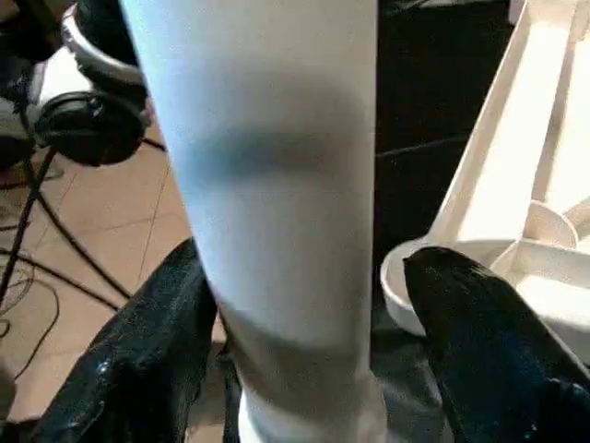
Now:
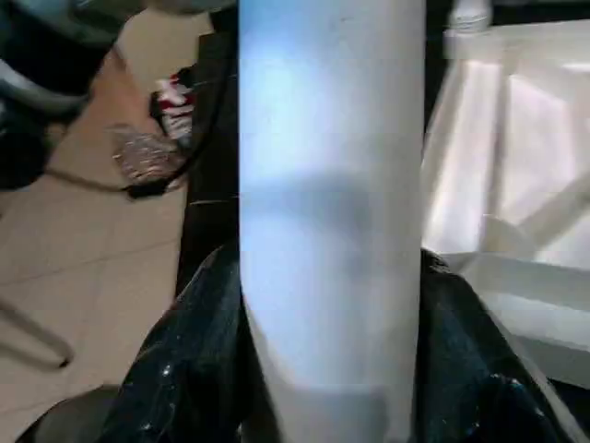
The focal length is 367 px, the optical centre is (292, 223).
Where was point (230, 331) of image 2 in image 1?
on the gripper
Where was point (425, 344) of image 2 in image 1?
on the gripper
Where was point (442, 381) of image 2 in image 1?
on the gripper
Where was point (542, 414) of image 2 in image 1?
on the gripper
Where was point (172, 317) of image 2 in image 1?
on the gripper
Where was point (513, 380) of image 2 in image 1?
on the gripper
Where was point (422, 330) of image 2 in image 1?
on the gripper
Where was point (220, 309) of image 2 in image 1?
on the gripper
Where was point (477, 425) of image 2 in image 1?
on the gripper
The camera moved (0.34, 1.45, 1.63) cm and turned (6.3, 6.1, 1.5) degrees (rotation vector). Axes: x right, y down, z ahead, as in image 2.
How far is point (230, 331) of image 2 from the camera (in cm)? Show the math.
Match in image 1: it moves with the camera, so can't triangulate
Depth: about 7.0 cm
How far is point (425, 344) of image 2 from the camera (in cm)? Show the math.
Match in image 1: it moves with the camera, so can't triangulate
Depth: about 7.8 cm
